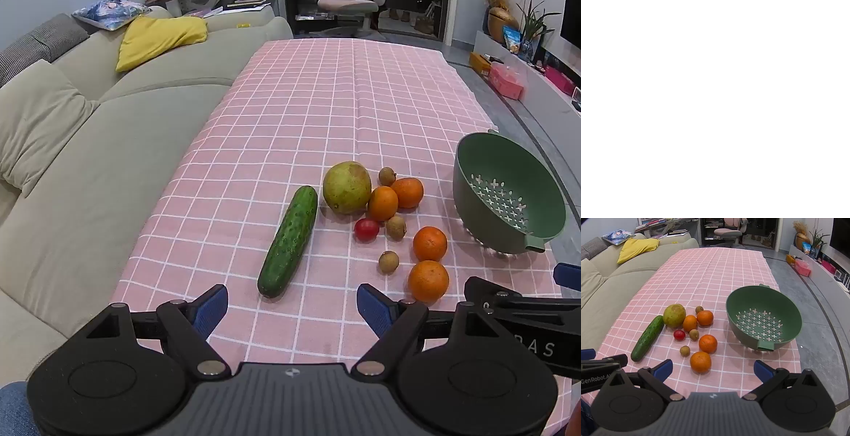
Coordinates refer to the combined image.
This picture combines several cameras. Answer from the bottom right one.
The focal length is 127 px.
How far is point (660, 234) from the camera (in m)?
1.334
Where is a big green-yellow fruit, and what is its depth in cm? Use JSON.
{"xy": [674, 315], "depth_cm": 31.1}
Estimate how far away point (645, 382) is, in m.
0.070
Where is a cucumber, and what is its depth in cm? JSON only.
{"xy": [648, 338], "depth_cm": 29.7}
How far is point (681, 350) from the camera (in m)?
0.289
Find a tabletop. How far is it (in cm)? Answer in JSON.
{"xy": [708, 273], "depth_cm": 54.7}
